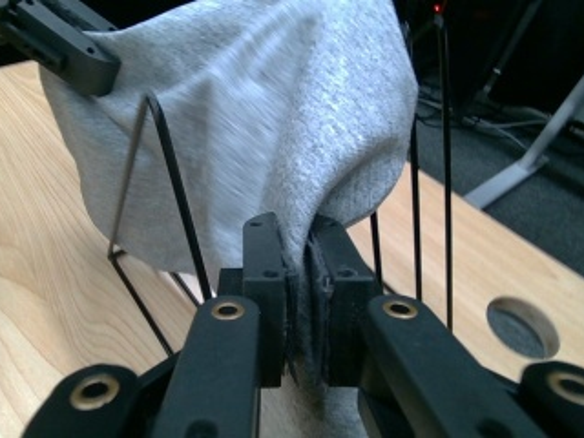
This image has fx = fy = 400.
Let me know the depth of the surface at 236,232. Use cm. Round it. Use a full sentence.

From where the picture was taken, the surface at 236,232 is about 16 centimeters away.

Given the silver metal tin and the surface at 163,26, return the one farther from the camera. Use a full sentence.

I can't answer that: there isn't a silver metal tin in the photo.

